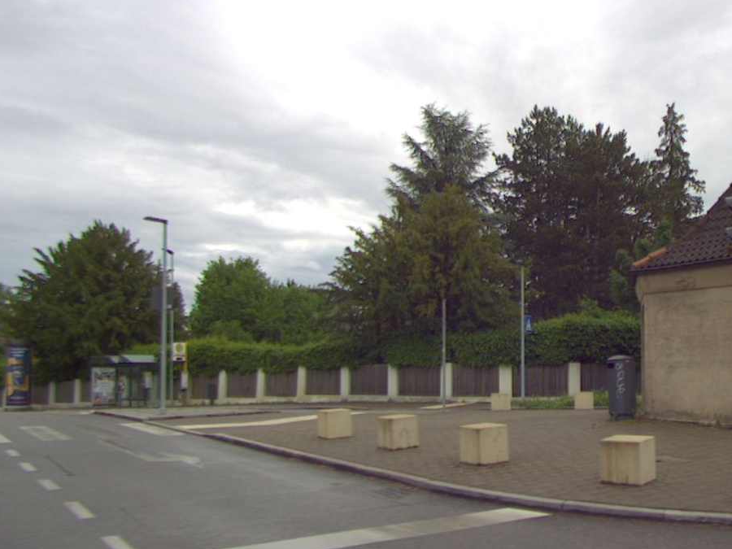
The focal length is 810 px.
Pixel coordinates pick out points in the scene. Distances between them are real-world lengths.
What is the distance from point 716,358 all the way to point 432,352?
70.7 feet

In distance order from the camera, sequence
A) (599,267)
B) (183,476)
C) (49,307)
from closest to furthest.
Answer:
(183,476) → (599,267) → (49,307)

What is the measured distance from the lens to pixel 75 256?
50597 mm

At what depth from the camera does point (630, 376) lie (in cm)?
1321

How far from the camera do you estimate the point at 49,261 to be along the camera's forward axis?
171 ft

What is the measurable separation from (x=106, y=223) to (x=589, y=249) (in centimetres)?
2930

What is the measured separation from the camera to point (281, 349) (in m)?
40.5

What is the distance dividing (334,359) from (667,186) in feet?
56.0

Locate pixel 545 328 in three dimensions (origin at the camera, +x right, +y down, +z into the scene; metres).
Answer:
(7.20, 2.05, 31.71)

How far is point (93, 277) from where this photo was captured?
167 ft

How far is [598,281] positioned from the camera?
45.9 metres

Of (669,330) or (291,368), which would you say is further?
(291,368)

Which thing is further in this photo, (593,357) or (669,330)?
(593,357)

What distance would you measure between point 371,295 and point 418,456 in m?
26.3

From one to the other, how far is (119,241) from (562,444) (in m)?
45.4

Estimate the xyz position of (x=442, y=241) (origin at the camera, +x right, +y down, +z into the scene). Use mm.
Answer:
(3395, -1390, 35191)

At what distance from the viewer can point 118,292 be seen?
50.1 metres

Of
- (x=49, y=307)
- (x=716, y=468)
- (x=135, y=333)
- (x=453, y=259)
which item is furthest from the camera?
(x=135, y=333)

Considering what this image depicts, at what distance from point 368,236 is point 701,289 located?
76.3 ft

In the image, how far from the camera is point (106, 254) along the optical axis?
50.4m

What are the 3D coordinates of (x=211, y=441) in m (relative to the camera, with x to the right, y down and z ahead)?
(-2.66, 2.84, 14.76)

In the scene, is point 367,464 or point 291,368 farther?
point 291,368

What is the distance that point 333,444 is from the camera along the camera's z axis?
12497 mm
